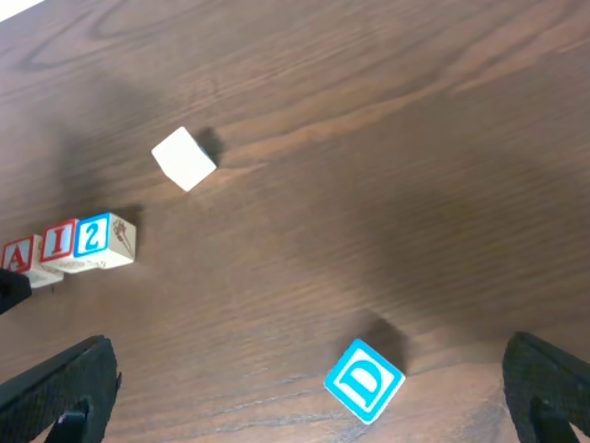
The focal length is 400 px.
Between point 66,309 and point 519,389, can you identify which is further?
point 66,309

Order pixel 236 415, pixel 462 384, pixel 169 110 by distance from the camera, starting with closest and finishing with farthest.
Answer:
pixel 462 384, pixel 236 415, pixel 169 110

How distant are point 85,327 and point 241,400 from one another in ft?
0.443

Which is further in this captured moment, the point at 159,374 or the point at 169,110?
the point at 169,110

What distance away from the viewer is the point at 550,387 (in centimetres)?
7.5

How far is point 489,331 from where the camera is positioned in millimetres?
217

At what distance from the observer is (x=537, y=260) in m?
0.223

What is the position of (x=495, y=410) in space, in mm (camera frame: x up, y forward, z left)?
(-98, 203, -104)

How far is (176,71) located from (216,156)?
0.112 metres

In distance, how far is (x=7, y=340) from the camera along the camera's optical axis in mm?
311

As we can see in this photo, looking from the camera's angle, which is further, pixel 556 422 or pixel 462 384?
pixel 462 384

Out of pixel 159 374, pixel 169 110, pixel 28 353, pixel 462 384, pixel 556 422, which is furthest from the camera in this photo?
pixel 169 110

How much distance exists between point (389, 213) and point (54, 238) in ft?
0.791

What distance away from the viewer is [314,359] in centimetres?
23.9

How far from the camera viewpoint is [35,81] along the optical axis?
16.84 inches

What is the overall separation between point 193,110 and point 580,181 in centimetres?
29.0

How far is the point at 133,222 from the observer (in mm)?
318

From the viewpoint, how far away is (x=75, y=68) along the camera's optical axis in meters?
0.416

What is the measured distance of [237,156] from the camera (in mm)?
311

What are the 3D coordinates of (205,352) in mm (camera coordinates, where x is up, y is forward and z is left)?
(-85, 260, 58)

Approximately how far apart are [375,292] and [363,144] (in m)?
0.106

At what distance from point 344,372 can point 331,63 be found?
0.235 metres

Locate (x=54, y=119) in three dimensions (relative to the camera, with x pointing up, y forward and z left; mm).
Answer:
(100, 394, 236)
